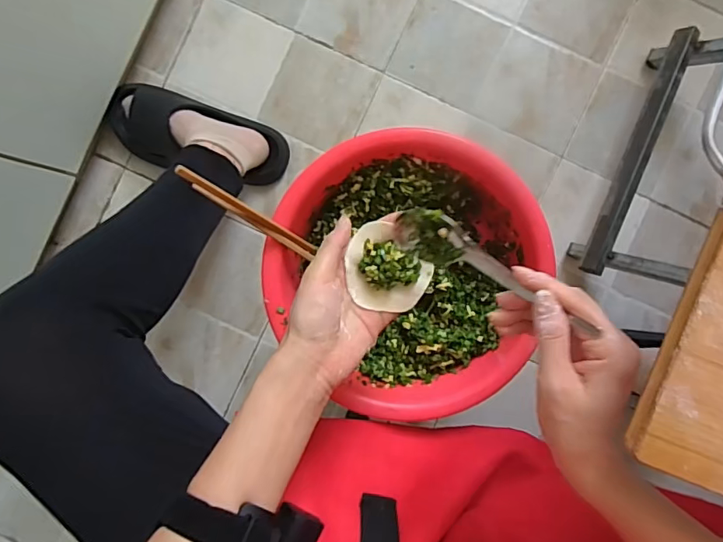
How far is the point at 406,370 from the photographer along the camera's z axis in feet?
1.76

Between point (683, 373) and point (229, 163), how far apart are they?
24.77 inches

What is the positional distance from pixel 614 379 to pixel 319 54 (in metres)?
0.71

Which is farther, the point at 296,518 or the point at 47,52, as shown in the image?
the point at 47,52

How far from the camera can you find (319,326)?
356 mm

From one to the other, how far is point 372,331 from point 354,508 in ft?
0.52

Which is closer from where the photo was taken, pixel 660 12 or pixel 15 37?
pixel 15 37

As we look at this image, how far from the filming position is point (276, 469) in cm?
33.9

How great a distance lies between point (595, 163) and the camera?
0.77m

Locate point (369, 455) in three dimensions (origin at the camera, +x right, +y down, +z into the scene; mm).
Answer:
(9, 176, 480)

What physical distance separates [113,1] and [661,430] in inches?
33.32

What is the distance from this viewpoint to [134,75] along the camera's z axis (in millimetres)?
854

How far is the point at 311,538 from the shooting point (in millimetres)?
373

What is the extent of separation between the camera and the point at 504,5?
30.67 inches

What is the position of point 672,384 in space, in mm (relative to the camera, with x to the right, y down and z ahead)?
(144, 53, 220)

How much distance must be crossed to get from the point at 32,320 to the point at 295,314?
0.27 metres

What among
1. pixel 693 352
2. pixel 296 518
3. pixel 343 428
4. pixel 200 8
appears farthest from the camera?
pixel 200 8

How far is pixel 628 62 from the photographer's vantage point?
769mm

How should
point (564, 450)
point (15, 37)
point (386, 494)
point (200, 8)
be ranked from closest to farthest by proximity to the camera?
point (564, 450) → point (386, 494) → point (15, 37) → point (200, 8)

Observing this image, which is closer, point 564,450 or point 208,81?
point 564,450

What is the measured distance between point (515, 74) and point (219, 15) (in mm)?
490

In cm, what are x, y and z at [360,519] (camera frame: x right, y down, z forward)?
(0.0, 21.3, 43.1)

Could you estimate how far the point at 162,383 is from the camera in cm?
51.1
